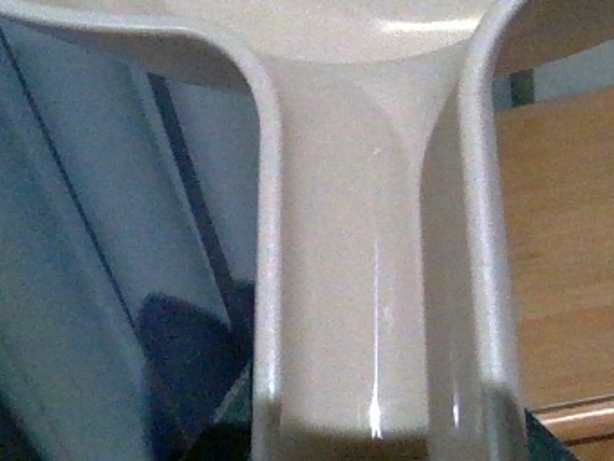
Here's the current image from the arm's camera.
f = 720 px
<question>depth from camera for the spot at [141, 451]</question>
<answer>The spot at [141, 451] sits about 1008 millimetres away.</answer>
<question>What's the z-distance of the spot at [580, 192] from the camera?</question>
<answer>The depth is 607 millimetres.</answer>
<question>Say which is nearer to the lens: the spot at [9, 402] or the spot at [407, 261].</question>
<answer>Pretty sure it's the spot at [407, 261].</answer>
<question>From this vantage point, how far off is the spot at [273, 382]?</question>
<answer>The spot at [273, 382] sits about 78 millimetres away.</answer>
